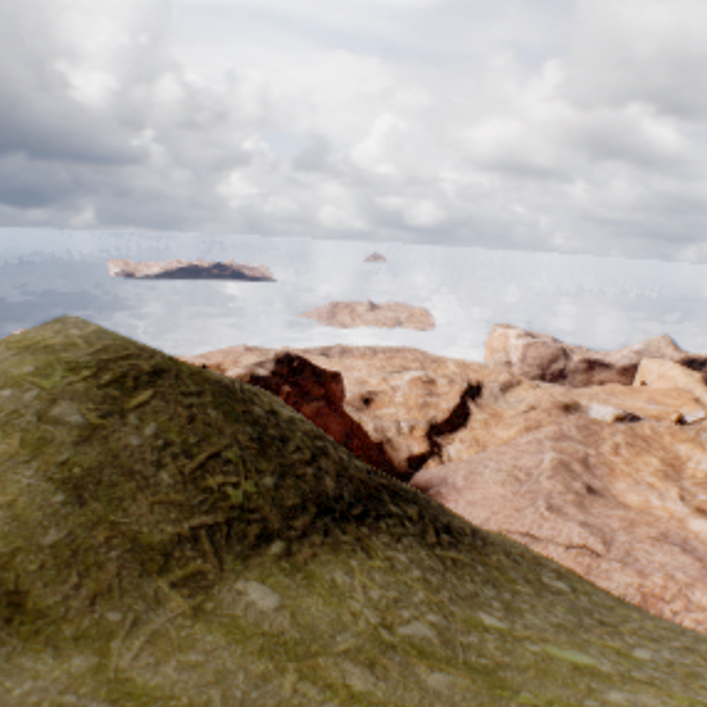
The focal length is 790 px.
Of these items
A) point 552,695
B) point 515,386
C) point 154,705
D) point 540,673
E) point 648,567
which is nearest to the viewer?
point 154,705

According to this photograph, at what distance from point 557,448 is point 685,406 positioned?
32849mm

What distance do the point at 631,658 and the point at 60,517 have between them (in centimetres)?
1557

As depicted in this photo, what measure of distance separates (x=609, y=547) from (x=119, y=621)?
25.2m

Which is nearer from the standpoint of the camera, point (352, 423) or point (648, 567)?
point (648, 567)

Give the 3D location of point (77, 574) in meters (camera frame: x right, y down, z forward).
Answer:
(-5.98, 4.84, 18.01)

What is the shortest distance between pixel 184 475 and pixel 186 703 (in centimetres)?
735

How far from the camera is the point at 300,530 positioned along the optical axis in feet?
73.7

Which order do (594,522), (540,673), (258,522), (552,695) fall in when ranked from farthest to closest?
(594,522) → (258,522) → (540,673) → (552,695)

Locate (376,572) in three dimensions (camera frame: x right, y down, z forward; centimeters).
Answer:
(72, 600, 2214)

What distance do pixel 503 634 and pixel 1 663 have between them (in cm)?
1217

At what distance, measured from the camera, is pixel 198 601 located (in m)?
18.4

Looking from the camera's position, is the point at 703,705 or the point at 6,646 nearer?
the point at 6,646

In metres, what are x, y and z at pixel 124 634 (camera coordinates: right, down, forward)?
(-4.61, 5.72, 16.82)

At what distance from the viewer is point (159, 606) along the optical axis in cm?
1785

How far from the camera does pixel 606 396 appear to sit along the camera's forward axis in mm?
78622

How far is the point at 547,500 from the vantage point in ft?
139

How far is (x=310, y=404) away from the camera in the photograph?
150 ft

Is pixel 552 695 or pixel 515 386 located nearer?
pixel 552 695

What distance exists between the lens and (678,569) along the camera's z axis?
108ft

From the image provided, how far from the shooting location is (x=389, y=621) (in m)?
20.1

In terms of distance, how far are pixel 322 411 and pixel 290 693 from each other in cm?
3052

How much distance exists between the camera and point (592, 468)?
47863 millimetres
